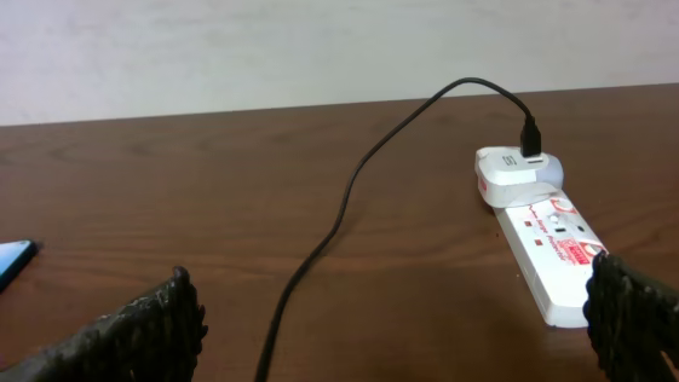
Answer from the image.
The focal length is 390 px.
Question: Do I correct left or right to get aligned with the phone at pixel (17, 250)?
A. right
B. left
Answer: B

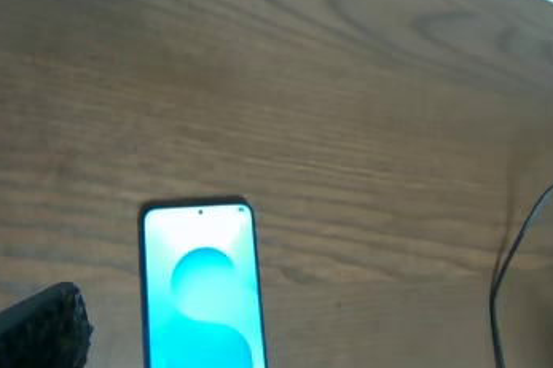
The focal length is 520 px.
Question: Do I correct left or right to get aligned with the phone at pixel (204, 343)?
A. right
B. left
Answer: B

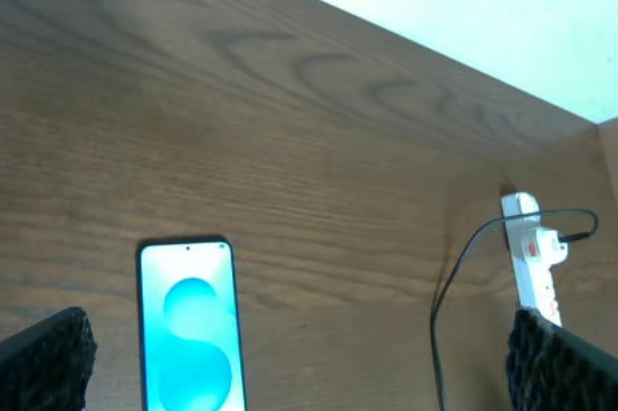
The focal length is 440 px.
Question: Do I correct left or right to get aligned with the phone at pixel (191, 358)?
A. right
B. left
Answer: B

